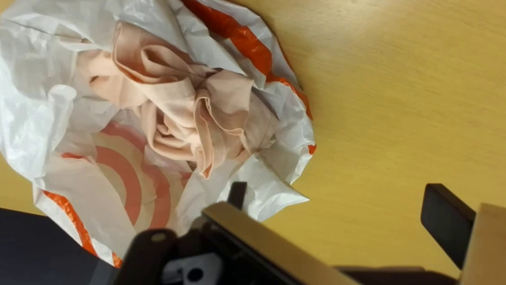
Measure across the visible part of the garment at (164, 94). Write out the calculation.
Physical span: about 18.6 cm
Edges: (82, 52), (265, 147)
Span in pixels = sqrt((265 - 82)^2 + (147 - 52)^2) = 206 px
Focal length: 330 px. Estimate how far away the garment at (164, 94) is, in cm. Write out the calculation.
Distance = focal length * physical span / span in pixels = 330 * 18.6 / 206 = 29.8 cm
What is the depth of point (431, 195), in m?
0.154
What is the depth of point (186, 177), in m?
0.468
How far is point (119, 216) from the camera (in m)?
0.317
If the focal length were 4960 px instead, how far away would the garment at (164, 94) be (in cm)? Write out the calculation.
Distance = focal length * physical span / span in pixels = 4960 * 18.6 / 206 = 447.8 cm
